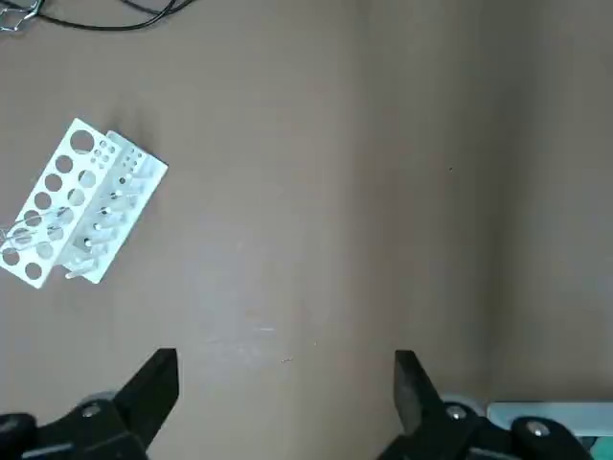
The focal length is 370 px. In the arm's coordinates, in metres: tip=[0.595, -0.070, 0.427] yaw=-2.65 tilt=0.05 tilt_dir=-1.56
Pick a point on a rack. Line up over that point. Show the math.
Rack: at (81, 216)
Where the gripper would land: (301, 245)
Gap right in the picture ~ -0.284 m
Gap up in the picture ~ 0.049 m
Picture right, in the arm's axes = (cos(yaw), sin(yaw)) = (cos(-2.65), sin(-2.65)) = (-0.882, -0.472)
Picture up, in the arm's axes = (-sin(yaw), cos(yaw)) = (0.472, -0.882)
Move = gap right * picture right + gap up * picture up = -0.284 * (-0.882, -0.472) + 0.049 * (0.472, -0.882) = (0.274, 0.091) m
New position = tip + move = (0.595, -0.070) + (0.274, 0.091) = (0.869, 0.021) m
Length of the move = sqrt(0.274**2 + 0.091**2) = 0.289 m
Already lined up (within 0.02 m)? 0.289 >= 0.02, so no
